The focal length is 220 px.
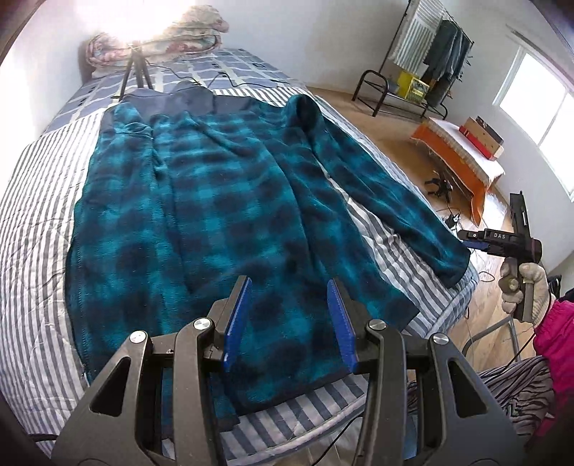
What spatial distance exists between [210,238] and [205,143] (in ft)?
0.643

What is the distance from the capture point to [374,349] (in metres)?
0.066

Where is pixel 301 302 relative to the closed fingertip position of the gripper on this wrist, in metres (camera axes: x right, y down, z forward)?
(0.014, 0.041, 0.084)

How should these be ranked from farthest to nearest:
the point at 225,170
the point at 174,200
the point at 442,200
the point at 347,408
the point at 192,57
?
the point at 442,200, the point at 192,57, the point at 225,170, the point at 174,200, the point at 347,408

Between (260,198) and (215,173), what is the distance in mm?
83

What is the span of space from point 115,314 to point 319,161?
37.0 cm

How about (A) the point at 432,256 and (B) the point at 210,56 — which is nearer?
(A) the point at 432,256

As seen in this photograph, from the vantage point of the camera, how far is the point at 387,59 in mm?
1562

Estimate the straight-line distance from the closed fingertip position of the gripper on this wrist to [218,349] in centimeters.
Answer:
6.8

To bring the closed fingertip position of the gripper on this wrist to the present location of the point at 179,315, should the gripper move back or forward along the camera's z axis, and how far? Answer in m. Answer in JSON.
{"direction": "forward", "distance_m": 0.029}

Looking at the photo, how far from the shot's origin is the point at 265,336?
0.185 metres

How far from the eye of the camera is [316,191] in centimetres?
31.1

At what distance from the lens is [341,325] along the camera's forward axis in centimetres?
8.5

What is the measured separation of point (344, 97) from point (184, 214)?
222.0 cm

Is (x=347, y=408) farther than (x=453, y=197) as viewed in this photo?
No

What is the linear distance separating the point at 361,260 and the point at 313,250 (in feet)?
0.202

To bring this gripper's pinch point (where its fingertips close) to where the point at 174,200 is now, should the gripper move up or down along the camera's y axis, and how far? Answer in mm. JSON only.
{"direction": "up", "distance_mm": 69}

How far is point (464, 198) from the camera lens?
1354mm

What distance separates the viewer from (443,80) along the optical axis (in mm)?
1620

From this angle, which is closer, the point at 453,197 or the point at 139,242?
the point at 139,242

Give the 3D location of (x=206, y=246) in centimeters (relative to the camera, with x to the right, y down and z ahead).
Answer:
(-8.9, 2.1, 23.0)

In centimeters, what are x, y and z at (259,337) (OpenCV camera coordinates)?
(-2.6, 10.0, 18.2)

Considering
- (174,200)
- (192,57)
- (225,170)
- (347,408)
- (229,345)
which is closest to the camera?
(229,345)

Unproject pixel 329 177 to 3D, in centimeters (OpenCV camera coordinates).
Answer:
(6.9, -8.4, 36.2)

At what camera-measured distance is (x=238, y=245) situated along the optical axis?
24.2 cm

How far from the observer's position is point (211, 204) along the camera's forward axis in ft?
0.876

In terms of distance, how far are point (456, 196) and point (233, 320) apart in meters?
1.823
